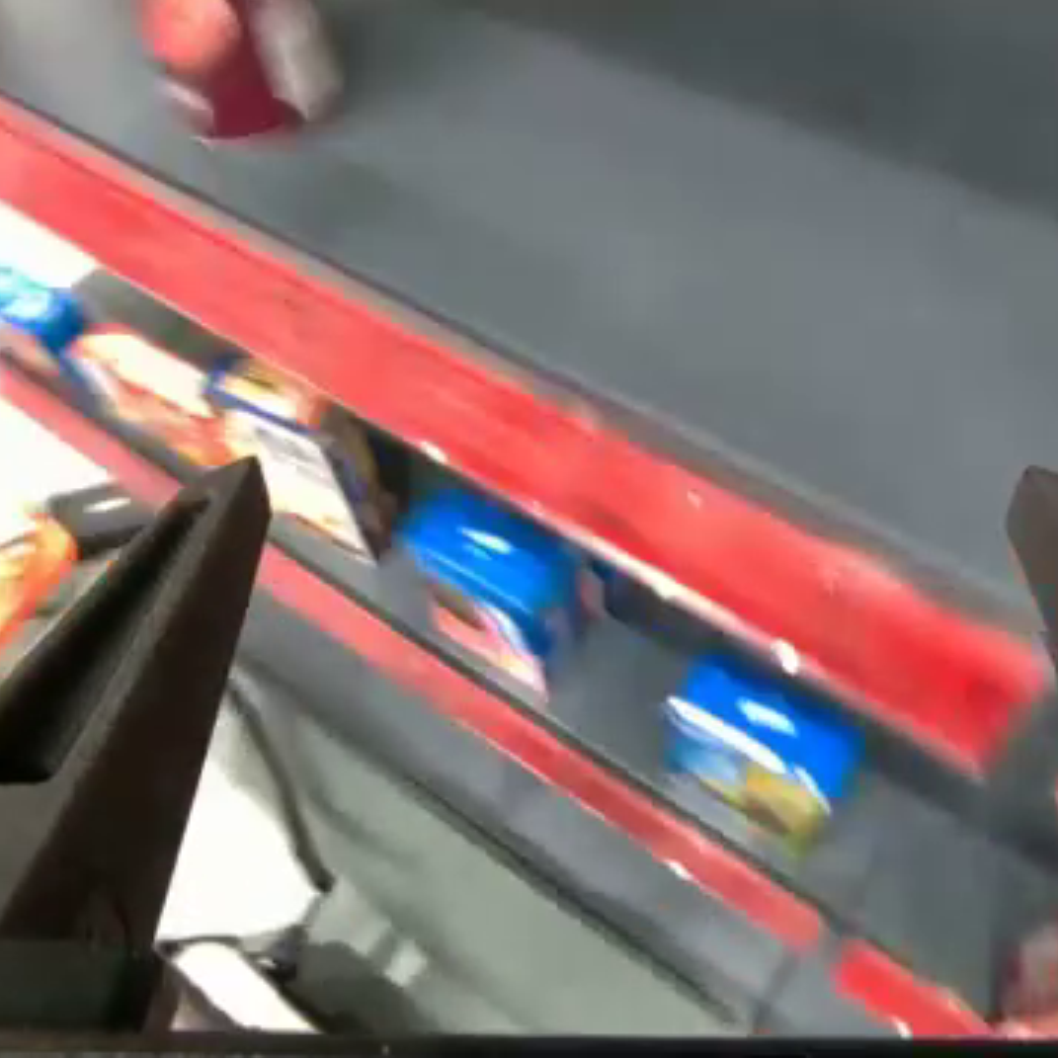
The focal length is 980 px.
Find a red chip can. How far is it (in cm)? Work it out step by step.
Position in the image: (241, 48)
Edge pixels: (161, 65), (333, 65)
Size in the image = 333 - 161 = 172 px
Real size ~ 6.1 cm
Depth = focal length * real size / size in the image = 980 * 6.1 / 172 = 34.8 cm
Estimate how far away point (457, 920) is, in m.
1.122
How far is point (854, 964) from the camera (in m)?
0.590
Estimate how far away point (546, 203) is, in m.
0.335
